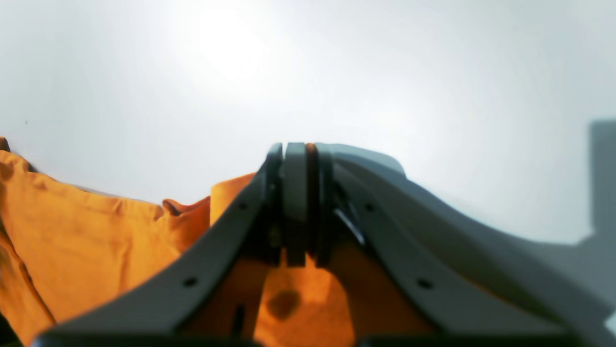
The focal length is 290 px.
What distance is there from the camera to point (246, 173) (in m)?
0.141

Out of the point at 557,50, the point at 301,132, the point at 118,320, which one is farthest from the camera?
the point at 301,132

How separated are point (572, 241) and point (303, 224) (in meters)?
0.077

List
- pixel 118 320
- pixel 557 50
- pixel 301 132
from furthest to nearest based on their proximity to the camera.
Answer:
pixel 301 132
pixel 557 50
pixel 118 320

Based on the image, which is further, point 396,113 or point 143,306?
point 396,113

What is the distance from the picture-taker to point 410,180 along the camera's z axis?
10.4 cm

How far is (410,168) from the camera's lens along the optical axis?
10.3 cm

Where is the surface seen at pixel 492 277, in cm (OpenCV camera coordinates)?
(5.9, 3.3, 9.4)

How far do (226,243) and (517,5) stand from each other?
3.97 inches

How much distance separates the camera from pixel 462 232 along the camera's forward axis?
3.83 inches

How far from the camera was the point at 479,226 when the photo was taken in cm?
9.5

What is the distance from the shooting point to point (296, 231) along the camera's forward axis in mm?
94

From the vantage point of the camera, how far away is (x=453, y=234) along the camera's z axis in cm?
9.9

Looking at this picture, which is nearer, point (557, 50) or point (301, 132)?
point (557, 50)

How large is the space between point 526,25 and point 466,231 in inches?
2.44

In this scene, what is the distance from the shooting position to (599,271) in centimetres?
8.1

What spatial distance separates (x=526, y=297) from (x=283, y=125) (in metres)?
0.104

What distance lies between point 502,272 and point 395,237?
0.047 metres

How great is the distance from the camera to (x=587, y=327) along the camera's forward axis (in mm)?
84

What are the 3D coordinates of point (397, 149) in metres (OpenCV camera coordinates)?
(0.031, -0.009, 0.104)

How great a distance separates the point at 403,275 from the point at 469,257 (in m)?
0.049

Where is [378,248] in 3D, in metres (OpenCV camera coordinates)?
(0.016, 0.018, 0.069)
